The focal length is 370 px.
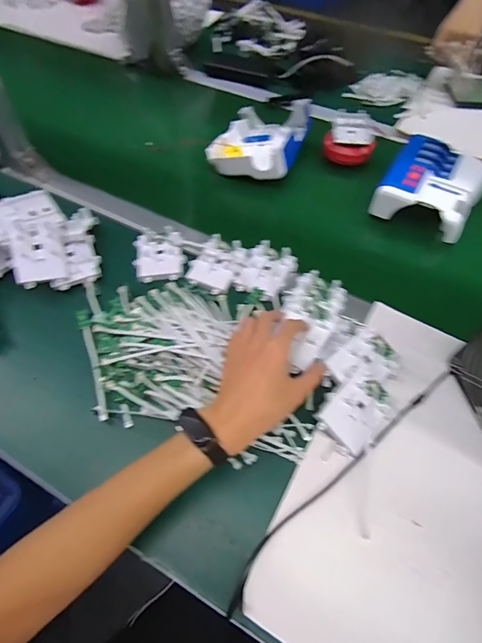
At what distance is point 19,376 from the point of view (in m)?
0.499

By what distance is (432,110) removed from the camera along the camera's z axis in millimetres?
764

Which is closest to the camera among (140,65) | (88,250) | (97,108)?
(88,250)

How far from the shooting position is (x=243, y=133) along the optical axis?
702mm

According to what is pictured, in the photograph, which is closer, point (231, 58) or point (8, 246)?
point (8, 246)

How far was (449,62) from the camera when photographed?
75.8cm

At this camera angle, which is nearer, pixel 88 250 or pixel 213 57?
pixel 88 250

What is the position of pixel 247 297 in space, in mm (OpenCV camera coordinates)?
(9, -32, 500)

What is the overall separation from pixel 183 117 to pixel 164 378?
0.806m

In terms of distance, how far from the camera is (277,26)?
876 millimetres

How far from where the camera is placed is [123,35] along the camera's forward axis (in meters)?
0.818

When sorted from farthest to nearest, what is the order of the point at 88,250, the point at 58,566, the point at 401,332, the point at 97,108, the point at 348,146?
1. the point at 97,108
2. the point at 348,146
3. the point at 88,250
4. the point at 401,332
5. the point at 58,566

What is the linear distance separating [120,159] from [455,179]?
0.815 meters

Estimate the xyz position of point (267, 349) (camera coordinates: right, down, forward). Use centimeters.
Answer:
(2.7, 2.8, 37.7)

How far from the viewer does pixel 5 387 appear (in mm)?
491

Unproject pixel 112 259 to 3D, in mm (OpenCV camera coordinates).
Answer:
(-184, -89, 536)

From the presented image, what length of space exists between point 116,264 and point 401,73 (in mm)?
767

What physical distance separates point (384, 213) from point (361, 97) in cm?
37.3

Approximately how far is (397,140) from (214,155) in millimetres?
356

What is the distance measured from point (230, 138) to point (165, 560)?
0.646 metres

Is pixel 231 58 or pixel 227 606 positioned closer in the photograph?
pixel 227 606

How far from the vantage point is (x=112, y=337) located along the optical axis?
470 mm

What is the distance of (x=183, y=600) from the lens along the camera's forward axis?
1.643 ft
